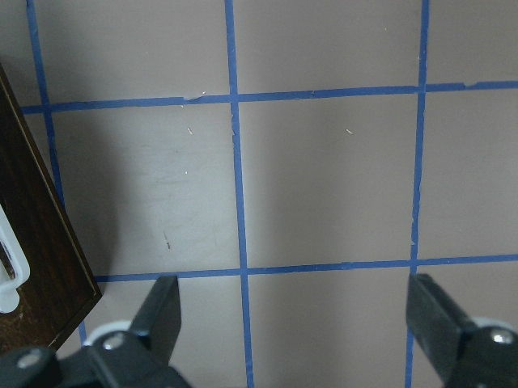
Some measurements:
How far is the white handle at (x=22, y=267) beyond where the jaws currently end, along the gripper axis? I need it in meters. 0.179 m
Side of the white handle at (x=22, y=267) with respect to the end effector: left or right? left
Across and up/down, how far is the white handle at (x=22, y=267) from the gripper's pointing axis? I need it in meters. 0.243 m to the left, then 0.070 m down
